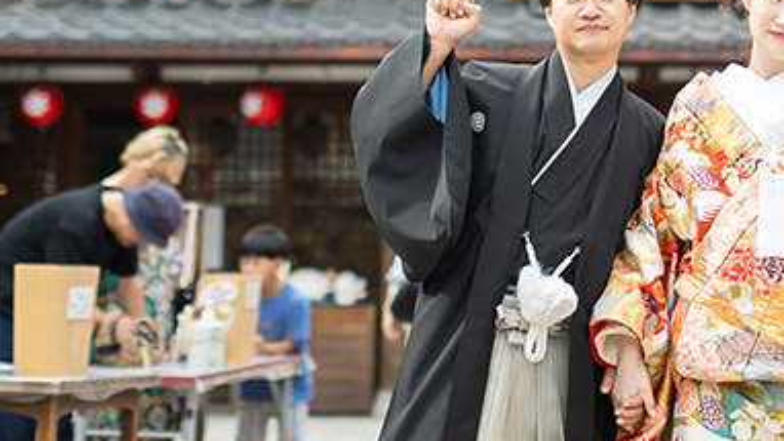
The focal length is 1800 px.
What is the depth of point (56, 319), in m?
5.949
